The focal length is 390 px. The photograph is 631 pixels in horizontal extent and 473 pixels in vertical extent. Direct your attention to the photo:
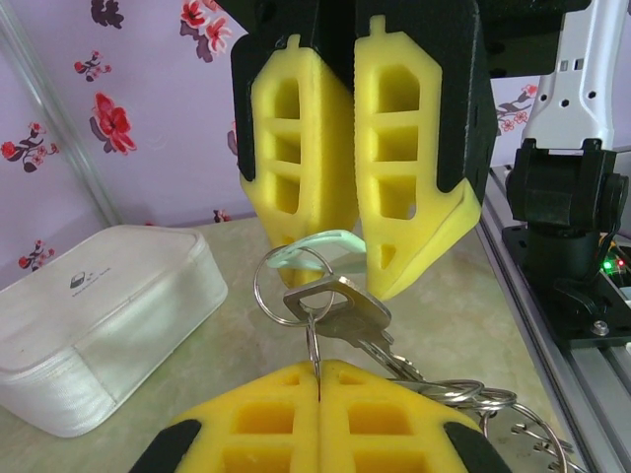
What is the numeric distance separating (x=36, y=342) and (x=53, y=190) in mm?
460

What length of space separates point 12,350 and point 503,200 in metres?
0.63

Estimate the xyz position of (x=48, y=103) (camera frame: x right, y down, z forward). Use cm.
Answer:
(-50.0, -24.8, 71.8)

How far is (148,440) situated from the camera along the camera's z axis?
354 millimetres

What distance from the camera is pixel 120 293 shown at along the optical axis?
16.48 inches

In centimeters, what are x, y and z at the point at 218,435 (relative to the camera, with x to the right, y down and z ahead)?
(-1.5, 3.1, 6.0)

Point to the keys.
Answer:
(340, 313)

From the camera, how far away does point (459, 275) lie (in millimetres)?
455

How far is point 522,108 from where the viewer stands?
2.062 ft

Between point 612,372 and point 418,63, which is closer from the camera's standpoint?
point 418,63

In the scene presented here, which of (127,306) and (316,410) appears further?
(127,306)

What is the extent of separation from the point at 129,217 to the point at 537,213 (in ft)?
2.58

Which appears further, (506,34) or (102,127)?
(102,127)

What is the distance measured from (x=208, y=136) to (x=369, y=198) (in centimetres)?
69.4

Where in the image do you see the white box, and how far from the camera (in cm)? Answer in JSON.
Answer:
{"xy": [99, 305], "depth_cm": 40.6}

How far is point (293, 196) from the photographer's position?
4.41 inches

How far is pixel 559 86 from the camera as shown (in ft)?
1.05

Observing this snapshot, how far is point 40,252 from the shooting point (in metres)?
0.69

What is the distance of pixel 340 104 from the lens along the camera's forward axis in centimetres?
10.3
